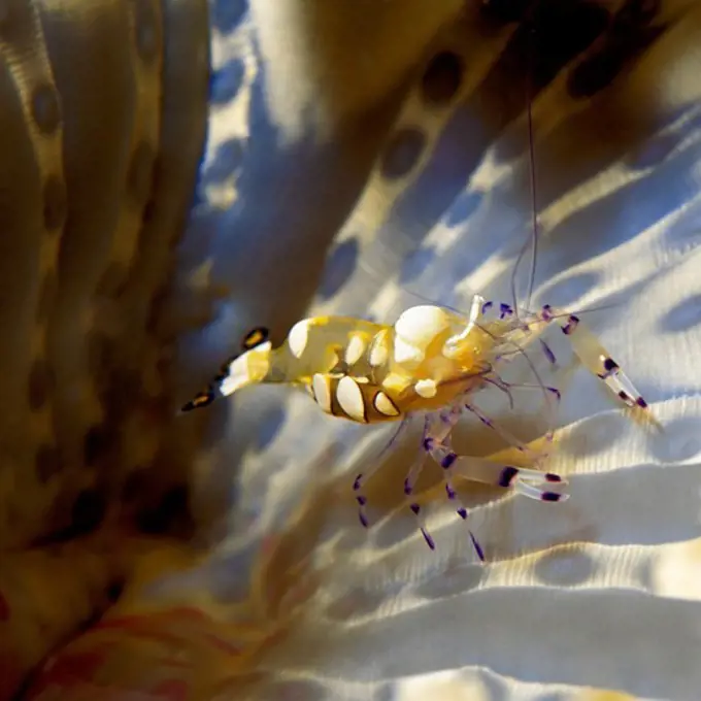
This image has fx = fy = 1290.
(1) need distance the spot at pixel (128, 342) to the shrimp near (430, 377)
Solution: About 1.8 cm apart.
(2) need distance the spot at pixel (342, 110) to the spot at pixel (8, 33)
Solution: About 2.0 cm apart.
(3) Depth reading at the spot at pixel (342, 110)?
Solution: It's about 7.4 cm away.
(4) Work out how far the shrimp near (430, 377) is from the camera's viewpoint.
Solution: It's 7.3 cm away.
